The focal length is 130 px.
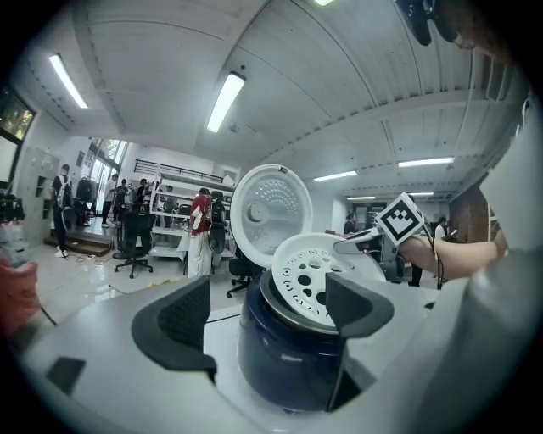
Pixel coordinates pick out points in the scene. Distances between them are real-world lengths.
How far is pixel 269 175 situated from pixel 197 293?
0.299m

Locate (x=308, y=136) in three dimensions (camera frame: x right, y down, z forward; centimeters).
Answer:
(77.8, -160.7, 232.8)

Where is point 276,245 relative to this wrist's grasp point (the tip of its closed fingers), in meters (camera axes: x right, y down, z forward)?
(0.007, 0.029, 0.221)

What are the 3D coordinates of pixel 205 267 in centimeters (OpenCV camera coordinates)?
(-103.4, 85.4, 183.4)

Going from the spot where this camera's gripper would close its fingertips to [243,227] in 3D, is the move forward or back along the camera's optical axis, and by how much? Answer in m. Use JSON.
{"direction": "forward", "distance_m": 0.164}

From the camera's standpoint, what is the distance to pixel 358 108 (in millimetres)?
1392

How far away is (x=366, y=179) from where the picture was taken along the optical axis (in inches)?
145.62

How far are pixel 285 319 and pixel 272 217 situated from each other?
23.1 centimetres

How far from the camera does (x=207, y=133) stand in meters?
2.344

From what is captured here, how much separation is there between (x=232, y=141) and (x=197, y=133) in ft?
2.708

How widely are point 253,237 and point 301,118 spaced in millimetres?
2421

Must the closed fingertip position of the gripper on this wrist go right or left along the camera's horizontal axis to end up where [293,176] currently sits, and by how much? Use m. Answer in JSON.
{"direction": "right", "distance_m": 0.061}

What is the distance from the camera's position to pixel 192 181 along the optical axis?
2.741 metres

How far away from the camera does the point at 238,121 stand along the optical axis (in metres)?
2.070

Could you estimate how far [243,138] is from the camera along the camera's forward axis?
262.4cm

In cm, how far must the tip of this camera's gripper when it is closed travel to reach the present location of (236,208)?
18.1

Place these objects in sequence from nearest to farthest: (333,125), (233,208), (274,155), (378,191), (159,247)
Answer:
(233,208) < (333,125) < (159,247) < (274,155) < (378,191)

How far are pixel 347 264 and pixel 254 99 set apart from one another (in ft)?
7.606

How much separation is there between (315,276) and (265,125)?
265.9 cm

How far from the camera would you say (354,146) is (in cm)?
232.7

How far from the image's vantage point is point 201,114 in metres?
1.737

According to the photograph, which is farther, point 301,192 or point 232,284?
point 232,284

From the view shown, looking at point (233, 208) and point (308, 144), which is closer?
point (233, 208)

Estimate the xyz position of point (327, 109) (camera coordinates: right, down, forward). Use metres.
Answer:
(0.896, -1.659, 1.593)

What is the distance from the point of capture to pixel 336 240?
0.953ft

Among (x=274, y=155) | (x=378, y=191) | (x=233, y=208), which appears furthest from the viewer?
(x=378, y=191)

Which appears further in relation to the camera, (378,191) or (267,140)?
(378,191)
